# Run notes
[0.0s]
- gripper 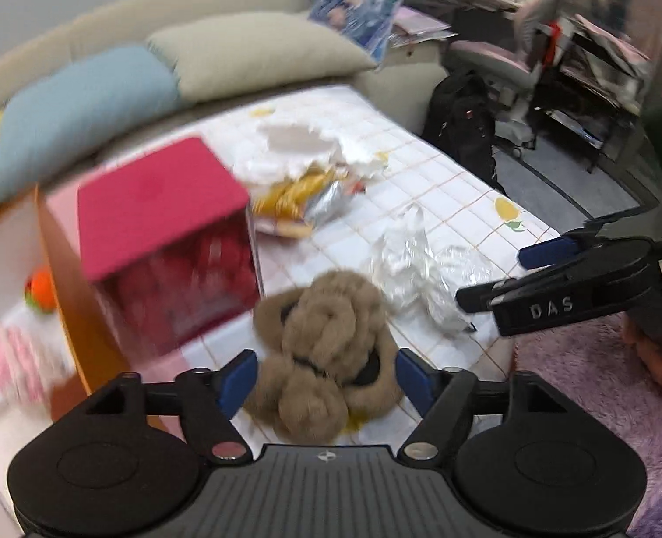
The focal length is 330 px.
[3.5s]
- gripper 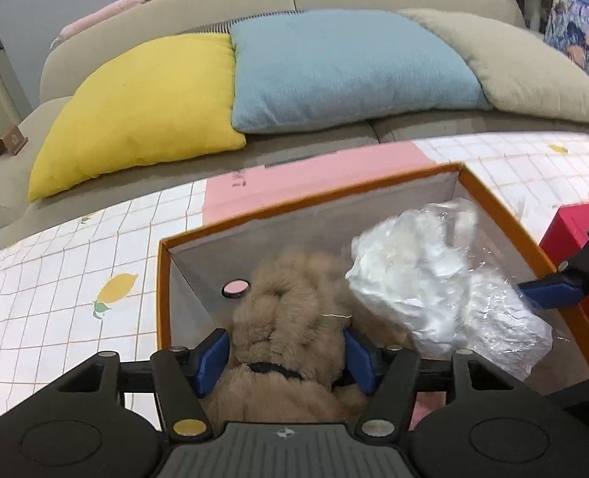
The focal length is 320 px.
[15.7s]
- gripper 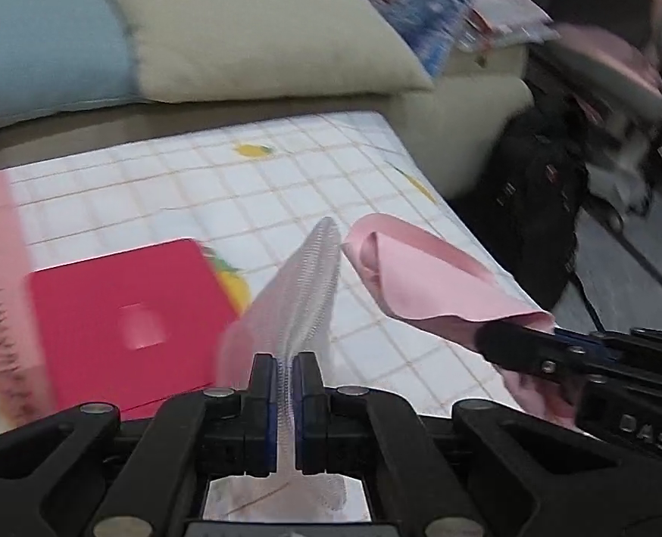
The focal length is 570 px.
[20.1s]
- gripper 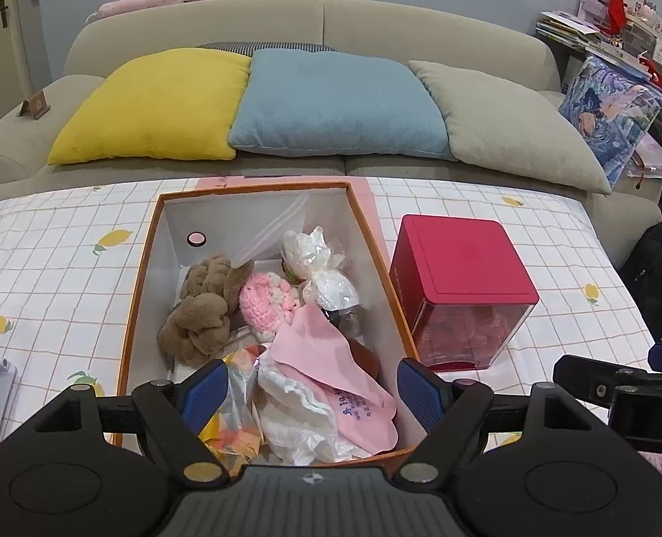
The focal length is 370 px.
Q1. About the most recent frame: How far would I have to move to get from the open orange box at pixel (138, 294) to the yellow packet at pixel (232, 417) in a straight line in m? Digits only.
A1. 0.125

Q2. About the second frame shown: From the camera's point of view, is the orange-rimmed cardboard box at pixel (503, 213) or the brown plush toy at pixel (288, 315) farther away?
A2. orange-rimmed cardboard box

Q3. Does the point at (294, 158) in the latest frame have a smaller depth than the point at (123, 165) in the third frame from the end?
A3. No

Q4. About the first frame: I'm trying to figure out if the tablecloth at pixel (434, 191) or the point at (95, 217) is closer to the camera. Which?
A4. point at (95, 217)

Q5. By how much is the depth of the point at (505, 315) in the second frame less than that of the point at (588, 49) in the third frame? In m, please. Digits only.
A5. 1.251

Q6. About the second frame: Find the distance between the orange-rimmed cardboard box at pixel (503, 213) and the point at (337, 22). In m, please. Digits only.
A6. 0.533

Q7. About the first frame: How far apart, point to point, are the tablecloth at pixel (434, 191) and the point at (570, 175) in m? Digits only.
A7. 1.446

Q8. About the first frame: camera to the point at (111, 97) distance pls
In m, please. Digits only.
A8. 0.409

